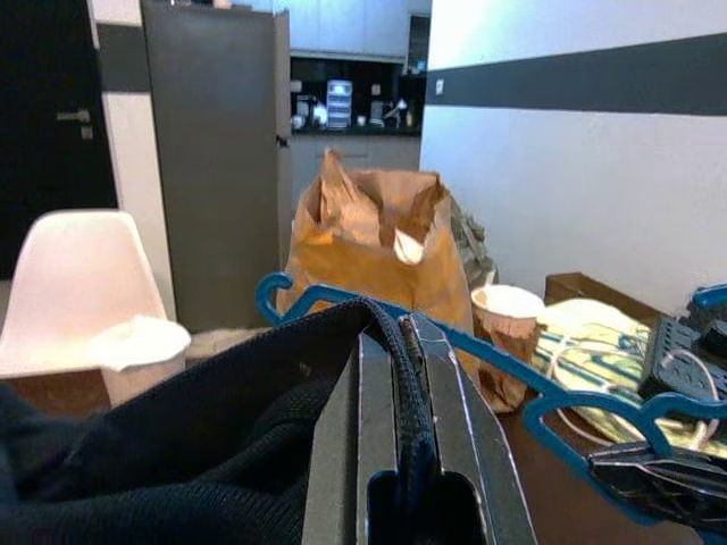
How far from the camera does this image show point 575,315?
78.6 cm

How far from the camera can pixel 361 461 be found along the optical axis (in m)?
0.064

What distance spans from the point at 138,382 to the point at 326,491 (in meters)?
0.481

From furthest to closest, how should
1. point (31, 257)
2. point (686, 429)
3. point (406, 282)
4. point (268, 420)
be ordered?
point (31, 257)
point (686, 429)
point (406, 282)
point (268, 420)

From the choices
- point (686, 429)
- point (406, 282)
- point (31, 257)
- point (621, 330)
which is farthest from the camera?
point (31, 257)

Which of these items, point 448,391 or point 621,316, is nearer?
point 448,391

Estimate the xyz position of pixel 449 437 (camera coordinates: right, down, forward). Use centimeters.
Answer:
(1.2, 2.4, 6.8)

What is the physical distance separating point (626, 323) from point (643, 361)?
7.67 inches

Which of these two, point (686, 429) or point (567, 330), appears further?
point (567, 330)

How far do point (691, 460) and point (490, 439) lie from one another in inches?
7.34

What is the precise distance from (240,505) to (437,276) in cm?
30.4

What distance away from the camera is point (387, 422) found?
70mm

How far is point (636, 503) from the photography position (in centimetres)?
20.3

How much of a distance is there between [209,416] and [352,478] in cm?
6.8

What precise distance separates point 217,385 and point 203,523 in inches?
1.45

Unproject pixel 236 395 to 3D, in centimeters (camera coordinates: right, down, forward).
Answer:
(-3.3, 3.1, 11.5)

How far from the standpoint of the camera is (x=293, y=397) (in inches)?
4.41

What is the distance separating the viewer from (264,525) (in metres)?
0.081

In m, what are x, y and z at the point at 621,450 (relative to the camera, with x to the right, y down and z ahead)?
(0.114, 0.080, 0.207)

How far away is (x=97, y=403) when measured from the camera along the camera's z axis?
19.18 inches

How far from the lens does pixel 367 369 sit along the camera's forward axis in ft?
0.268

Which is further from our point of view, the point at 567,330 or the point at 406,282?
the point at 567,330

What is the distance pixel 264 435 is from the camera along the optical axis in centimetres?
11.2
